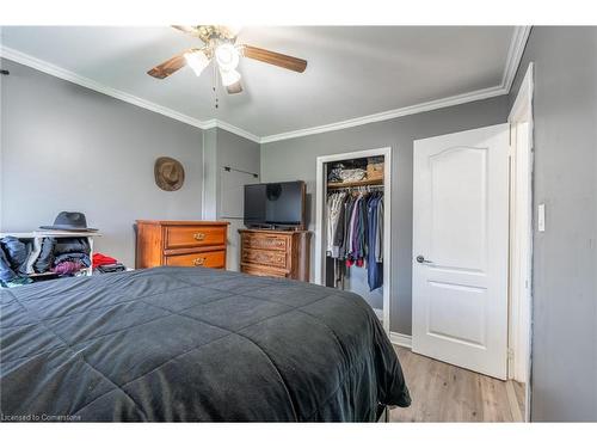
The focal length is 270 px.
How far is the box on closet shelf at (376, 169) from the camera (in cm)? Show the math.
Edges: (375, 156), (375, 180)
Real size ~ 26.1 cm
Apparent size = 180 - 156 = 24 px
Depth = focal length * real size / apparent size = 270 * 26.1 / 24 = 293.6 cm
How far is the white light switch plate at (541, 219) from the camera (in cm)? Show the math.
Edges: (541, 203), (541, 232)
Real size ~ 12.9 cm
Apparent size = 232 - 203 = 29 px
Depth = focal length * real size / apparent size = 270 * 12.9 / 29 = 120.1 cm
